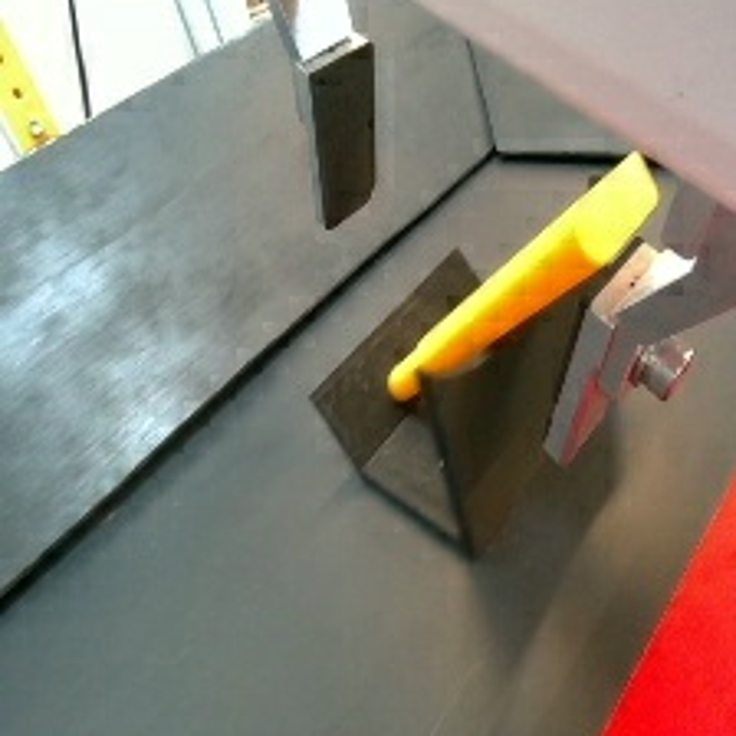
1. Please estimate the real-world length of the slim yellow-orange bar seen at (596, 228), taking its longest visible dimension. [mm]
150 millimeters
